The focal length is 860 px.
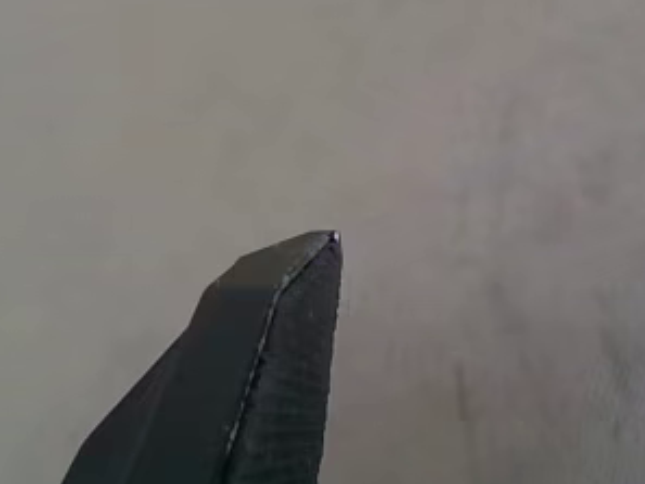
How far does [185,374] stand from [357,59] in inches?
4.02

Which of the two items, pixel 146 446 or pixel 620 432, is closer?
pixel 146 446

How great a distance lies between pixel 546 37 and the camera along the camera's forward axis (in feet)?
0.48

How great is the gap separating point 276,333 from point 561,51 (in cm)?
9.2

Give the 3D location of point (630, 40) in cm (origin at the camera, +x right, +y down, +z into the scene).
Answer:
(5.3, -3.5, 14.0)

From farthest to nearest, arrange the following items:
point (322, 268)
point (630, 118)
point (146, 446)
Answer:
point (630, 118)
point (322, 268)
point (146, 446)

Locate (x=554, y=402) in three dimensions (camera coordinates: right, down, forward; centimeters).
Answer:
(3.1, 2.2, 11.2)

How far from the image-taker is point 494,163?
13.8cm

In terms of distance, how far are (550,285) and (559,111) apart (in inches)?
1.31

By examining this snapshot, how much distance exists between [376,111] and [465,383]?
5.7 centimetres

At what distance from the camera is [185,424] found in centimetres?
6.9

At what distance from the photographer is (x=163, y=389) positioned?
0.07 metres

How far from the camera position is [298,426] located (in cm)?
8.3

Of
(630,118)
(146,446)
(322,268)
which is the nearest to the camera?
(146,446)

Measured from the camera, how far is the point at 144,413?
71 millimetres

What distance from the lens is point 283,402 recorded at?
77mm

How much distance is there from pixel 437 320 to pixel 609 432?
0.03 meters

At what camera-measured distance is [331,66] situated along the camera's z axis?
0.537ft

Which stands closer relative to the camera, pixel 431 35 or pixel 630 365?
pixel 630 365

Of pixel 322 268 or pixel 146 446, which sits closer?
pixel 146 446

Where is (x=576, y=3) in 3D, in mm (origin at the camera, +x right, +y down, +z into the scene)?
(46, -44, 149)

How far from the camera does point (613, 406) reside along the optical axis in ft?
0.36
